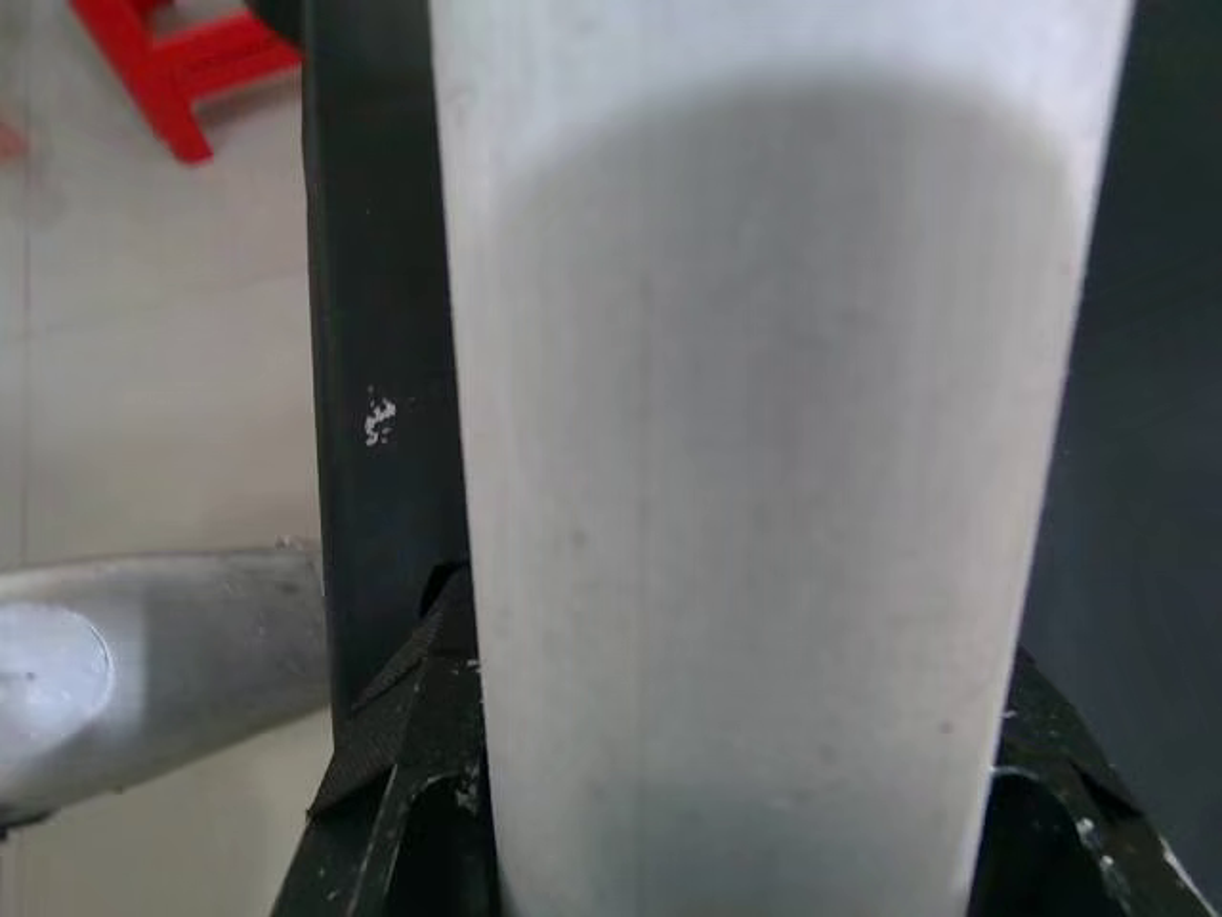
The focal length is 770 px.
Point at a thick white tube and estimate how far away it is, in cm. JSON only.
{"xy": [757, 606], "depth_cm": 5.0}
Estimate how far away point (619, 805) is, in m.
0.054
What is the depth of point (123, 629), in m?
0.295
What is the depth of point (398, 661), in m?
0.074
